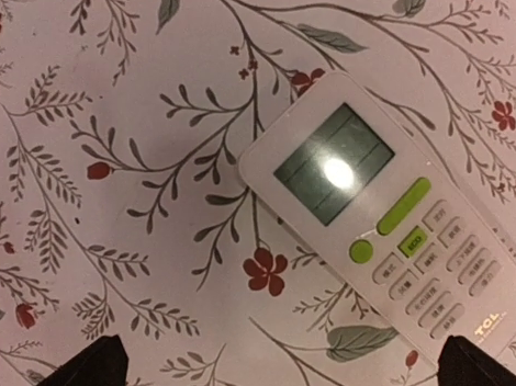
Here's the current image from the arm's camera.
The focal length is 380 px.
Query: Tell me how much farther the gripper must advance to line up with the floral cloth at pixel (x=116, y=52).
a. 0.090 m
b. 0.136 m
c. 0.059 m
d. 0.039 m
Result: a. 0.090 m
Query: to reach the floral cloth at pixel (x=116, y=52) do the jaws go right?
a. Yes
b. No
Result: b. No
